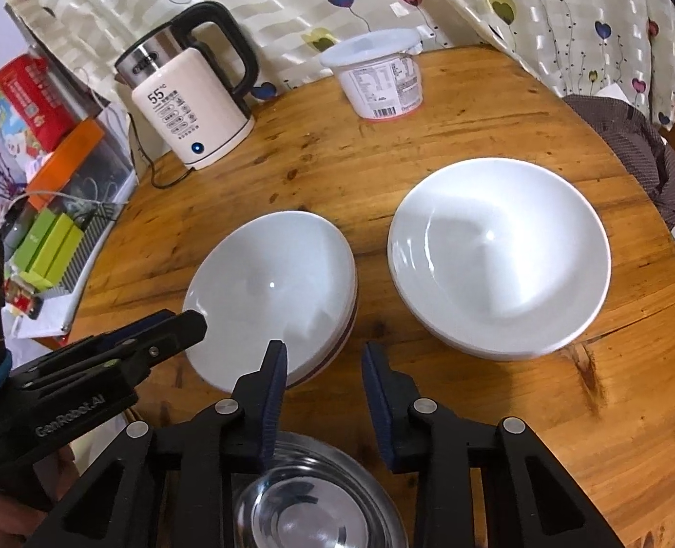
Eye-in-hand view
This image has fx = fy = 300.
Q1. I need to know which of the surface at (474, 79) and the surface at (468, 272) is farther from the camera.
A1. The surface at (474, 79).

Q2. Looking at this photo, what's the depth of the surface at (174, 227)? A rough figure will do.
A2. 35 cm.

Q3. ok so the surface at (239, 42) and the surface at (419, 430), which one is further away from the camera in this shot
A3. The surface at (239, 42).

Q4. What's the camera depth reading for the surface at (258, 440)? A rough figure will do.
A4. 7 cm.

